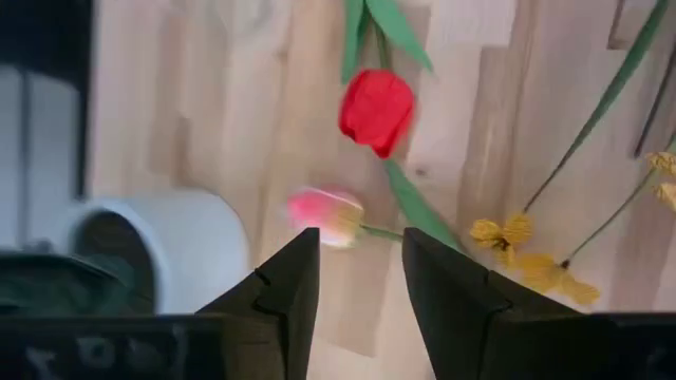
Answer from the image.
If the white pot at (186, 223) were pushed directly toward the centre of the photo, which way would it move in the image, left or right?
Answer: Right
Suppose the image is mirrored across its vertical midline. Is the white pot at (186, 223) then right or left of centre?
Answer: Right
